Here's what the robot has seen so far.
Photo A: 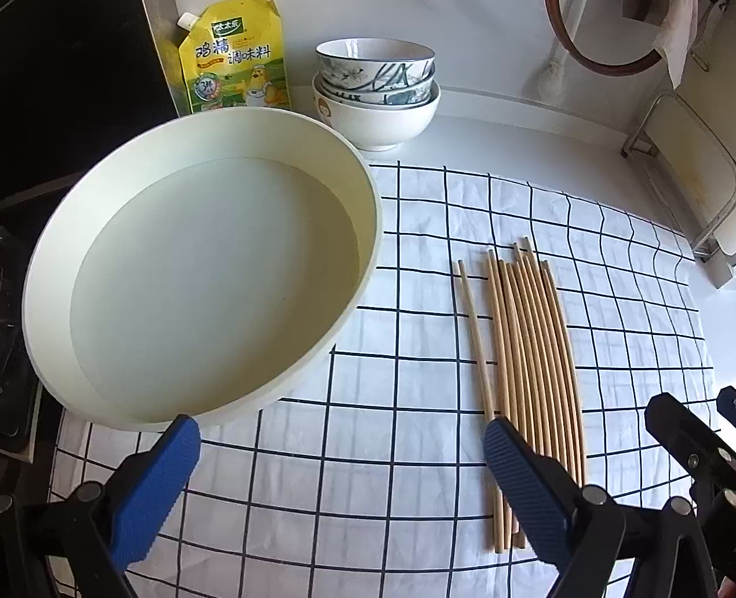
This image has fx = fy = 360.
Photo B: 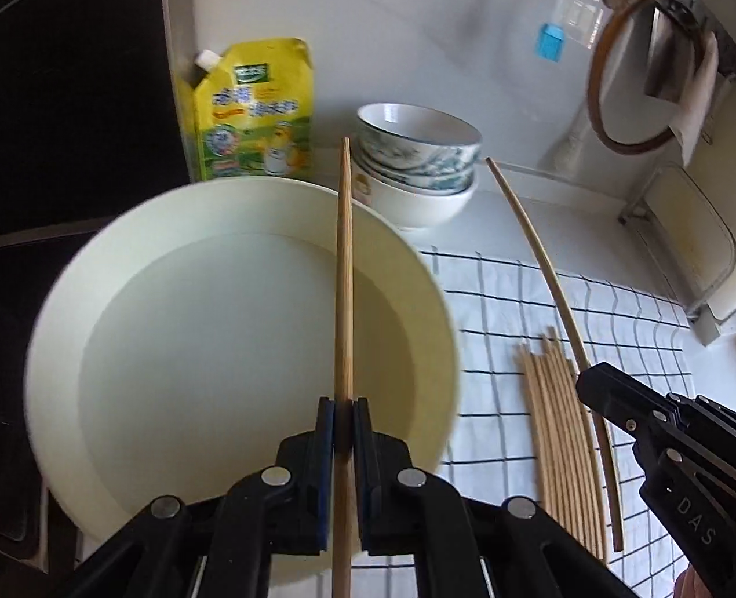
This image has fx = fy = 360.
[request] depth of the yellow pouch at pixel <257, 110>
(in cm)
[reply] 32.8 centimeters, roughly.
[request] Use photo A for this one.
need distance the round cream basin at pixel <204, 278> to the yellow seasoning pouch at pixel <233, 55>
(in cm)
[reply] About 28.7 centimeters apart.
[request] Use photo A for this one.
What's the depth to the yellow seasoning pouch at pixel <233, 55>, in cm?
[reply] Somewhere near 32.7 centimeters.
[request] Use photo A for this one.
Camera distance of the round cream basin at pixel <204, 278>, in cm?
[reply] Its depth is about 25.7 centimeters.
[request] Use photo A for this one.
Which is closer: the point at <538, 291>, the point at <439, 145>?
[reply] The point at <538, 291>.
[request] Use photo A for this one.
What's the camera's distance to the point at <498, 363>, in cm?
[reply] About 26.2 centimeters.
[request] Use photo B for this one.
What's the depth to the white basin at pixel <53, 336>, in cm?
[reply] That's 17.8 centimeters.
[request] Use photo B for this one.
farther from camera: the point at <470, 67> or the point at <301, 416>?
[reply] The point at <470, 67> is the more distant one.
